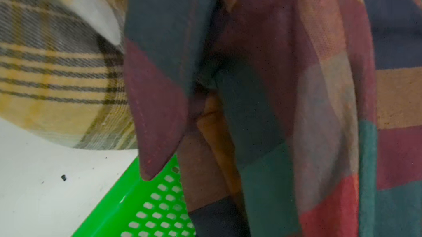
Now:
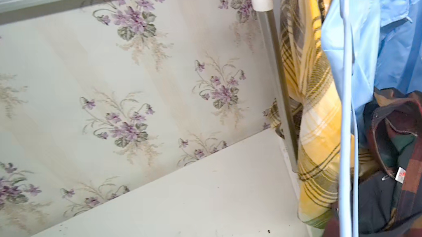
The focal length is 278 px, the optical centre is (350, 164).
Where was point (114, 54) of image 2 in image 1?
out of view
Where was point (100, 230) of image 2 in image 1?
out of view
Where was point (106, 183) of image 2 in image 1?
out of view
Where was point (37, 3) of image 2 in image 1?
out of view
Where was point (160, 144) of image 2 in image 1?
out of view
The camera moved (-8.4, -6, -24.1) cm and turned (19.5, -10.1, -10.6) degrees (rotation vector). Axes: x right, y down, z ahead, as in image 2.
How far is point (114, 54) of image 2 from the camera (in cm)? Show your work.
Same point in image 1: out of view, so can't triangulate
Depth ≈ 51.2 cm
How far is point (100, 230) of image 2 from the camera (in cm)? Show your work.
Same point in image 1: out of view, so can't triangulate
Depth ≈ 56.3 cm
